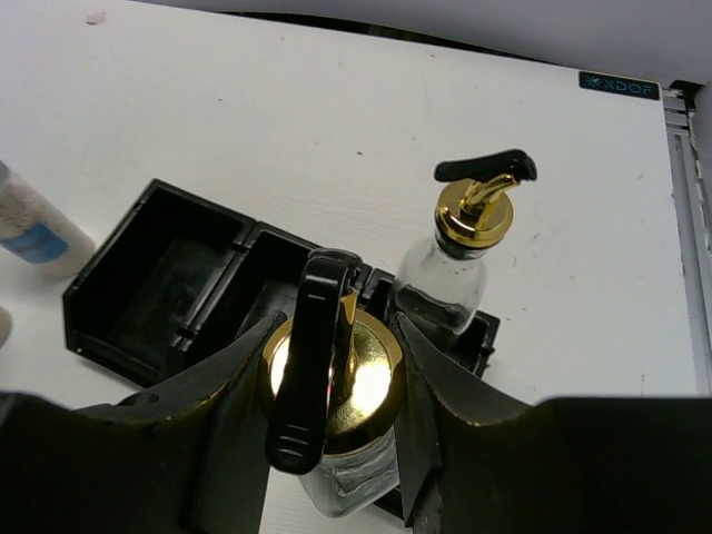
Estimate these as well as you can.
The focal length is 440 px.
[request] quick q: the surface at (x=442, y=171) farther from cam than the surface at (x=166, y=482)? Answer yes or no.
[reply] Yes
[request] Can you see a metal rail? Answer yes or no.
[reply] Yes
